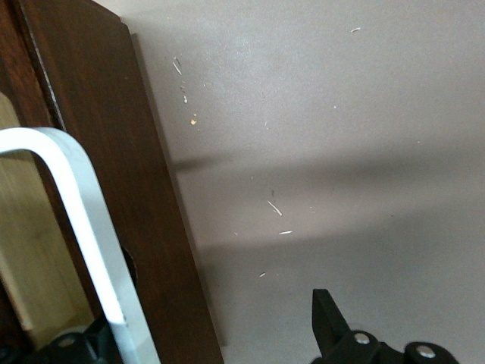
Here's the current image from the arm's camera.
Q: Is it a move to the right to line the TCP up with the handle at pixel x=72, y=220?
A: No.
